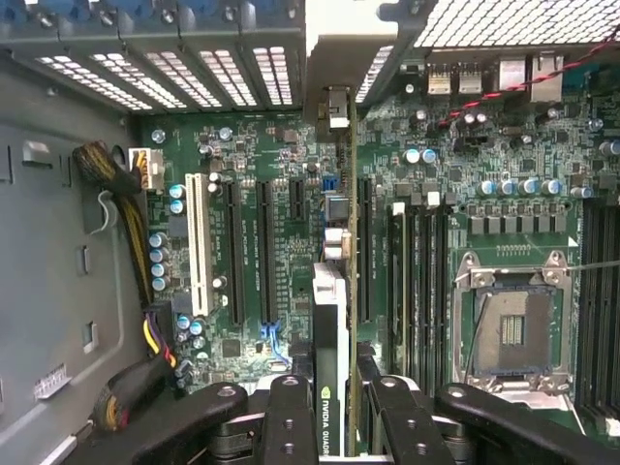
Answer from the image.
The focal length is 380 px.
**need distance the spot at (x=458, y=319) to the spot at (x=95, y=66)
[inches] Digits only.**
9.4

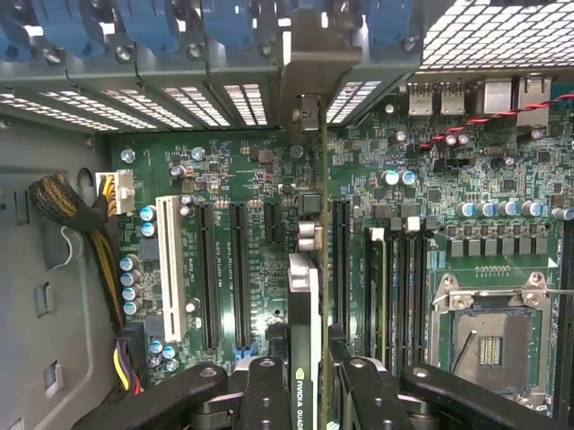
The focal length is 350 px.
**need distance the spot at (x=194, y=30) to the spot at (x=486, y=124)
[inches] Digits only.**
7.2

